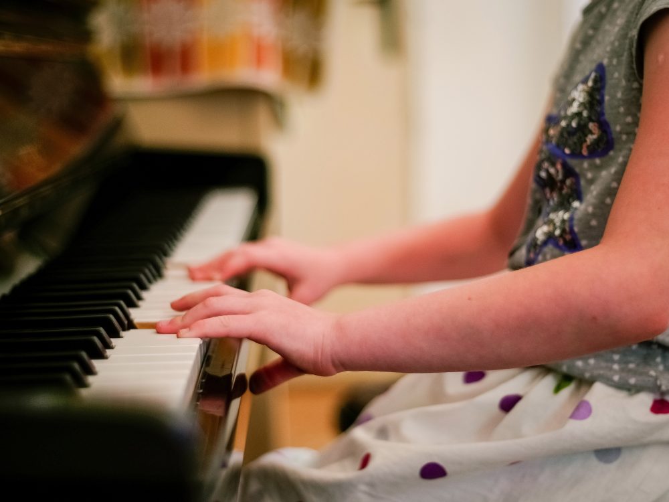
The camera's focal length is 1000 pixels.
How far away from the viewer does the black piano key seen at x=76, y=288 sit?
0.693 m

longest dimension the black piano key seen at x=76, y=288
0.090 m

